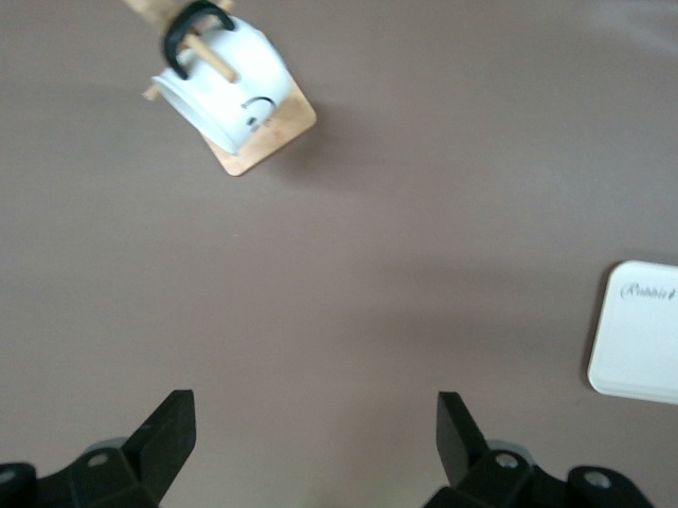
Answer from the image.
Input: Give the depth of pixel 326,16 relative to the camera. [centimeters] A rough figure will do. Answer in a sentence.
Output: The estimated depth of pixel 326,16 from the camera is 61 centimeters.
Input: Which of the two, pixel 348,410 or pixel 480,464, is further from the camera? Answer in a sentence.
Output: As for pixel 348,410 and pixel 480,464, the farther away is pixel 348,410.
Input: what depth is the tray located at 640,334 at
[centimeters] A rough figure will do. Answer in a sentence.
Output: The tray located at 640,334 sits 66 centimeters from the camera.
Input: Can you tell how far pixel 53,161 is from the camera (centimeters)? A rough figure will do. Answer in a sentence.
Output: Looking through the camera, pixel 53,161 is about 64 centimeters away.
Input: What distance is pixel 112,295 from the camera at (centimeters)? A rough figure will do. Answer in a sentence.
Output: In this image, the depth of pixel 112,295 is roughly 66 centimeters.
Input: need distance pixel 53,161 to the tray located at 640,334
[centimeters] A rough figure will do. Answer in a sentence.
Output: The Euclidean distance from pixel 53,161 to the tray located at 640,334 measures 98 centimeters.
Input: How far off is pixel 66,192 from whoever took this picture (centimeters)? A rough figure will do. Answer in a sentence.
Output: Pixel 66,192 has a depth from the camera of 64 centimeters.
